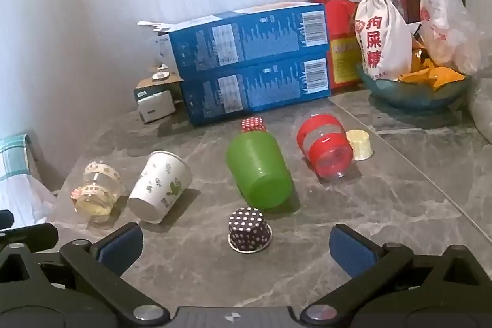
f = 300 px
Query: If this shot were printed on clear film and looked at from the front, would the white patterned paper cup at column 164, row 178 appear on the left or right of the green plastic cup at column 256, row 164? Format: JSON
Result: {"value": "left"}
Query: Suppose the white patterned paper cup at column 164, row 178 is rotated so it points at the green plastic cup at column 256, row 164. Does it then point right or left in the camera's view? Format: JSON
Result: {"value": "right"}
